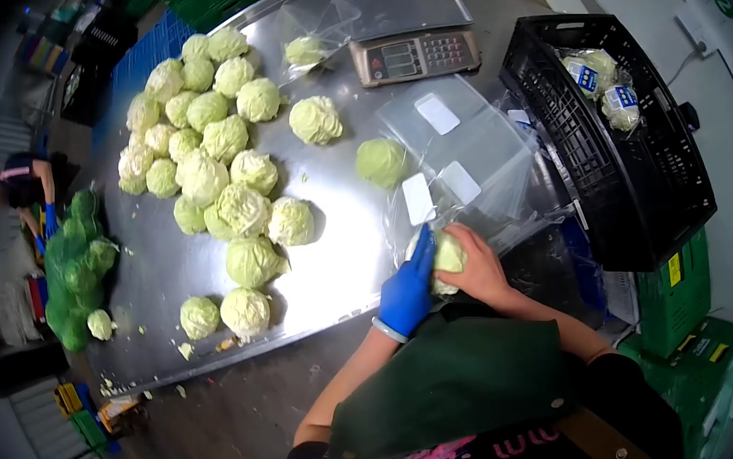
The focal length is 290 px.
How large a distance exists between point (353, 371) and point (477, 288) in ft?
0.777

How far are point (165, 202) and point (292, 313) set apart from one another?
1.948 ft

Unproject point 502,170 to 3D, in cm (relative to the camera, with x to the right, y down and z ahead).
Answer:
(34.4, -15.4, 66.5)

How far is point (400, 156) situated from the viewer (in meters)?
0.613

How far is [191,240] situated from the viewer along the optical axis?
0.800 meters

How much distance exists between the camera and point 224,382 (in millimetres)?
1627

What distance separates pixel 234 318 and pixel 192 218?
0.997 ft

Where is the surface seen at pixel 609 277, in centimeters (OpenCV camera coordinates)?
(121.0, 20.6, 103.4)

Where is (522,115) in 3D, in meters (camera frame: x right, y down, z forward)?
(0.420, -0.318, 0.660)

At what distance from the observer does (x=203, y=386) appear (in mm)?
1718

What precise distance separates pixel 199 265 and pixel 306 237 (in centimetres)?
41.0

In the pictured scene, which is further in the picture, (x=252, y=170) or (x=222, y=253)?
(x=222, y=253)

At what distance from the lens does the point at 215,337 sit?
0.756 metres

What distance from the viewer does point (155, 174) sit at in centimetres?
71.0

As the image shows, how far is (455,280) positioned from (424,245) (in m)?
0.077

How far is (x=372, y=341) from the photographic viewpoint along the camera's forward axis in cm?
43.9

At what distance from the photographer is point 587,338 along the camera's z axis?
31.5cm

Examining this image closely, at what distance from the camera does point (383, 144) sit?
60.3cm

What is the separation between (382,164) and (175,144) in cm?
63.0

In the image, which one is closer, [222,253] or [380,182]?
[380,182]
